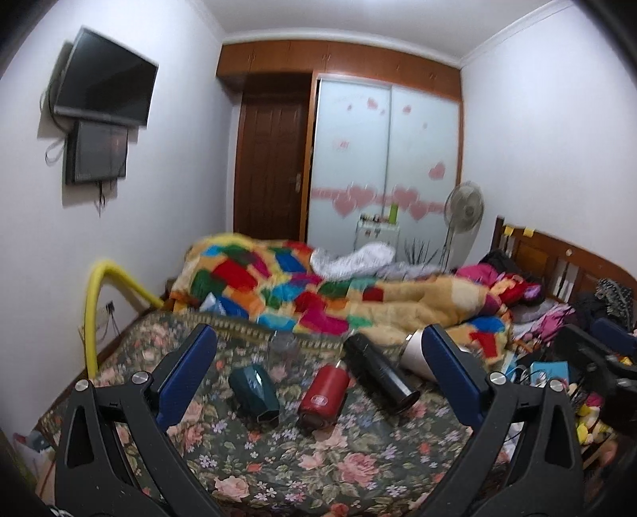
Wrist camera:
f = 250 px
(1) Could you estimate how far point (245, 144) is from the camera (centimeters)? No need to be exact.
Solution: Around 264 cm
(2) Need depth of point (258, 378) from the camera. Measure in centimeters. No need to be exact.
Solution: Around 35 cm
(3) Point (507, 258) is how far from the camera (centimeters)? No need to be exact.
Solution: Around 120 cm
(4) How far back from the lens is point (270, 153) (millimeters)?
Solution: Around 2666 mm
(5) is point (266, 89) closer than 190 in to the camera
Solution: Yes
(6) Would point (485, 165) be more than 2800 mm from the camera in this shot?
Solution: No
